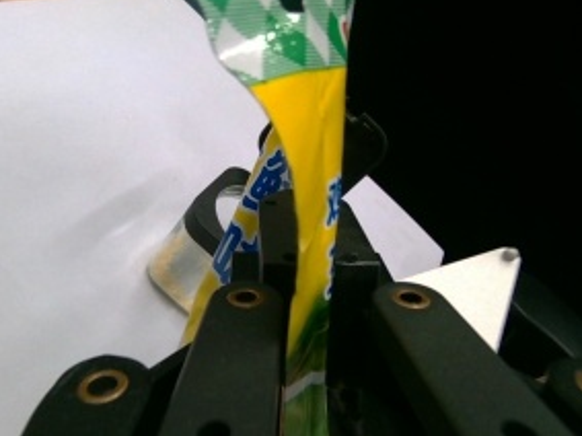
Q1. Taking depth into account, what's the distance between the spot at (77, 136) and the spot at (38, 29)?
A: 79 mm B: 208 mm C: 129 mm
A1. C

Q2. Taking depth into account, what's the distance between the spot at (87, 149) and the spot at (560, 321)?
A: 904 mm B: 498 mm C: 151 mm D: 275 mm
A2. B

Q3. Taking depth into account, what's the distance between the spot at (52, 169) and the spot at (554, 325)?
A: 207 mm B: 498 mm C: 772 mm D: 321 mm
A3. B

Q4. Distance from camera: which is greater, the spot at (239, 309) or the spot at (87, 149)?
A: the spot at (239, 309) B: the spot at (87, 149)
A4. B

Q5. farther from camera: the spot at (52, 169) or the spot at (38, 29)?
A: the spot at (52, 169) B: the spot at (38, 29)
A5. B

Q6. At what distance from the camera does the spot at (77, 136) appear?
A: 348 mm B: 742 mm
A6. A

